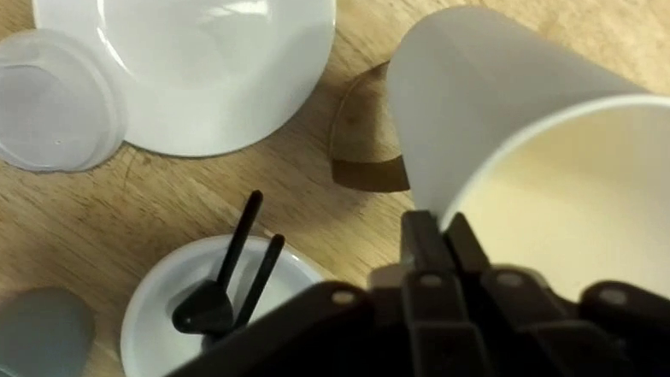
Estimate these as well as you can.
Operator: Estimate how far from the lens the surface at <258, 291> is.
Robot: 0.388 metres
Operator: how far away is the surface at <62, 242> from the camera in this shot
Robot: 0.402 metres
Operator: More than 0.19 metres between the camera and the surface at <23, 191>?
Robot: yes
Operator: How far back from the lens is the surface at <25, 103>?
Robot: 0.349 metres
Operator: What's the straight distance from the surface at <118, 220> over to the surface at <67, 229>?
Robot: 0.033 metres
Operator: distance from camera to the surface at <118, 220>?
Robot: 0.403 metres
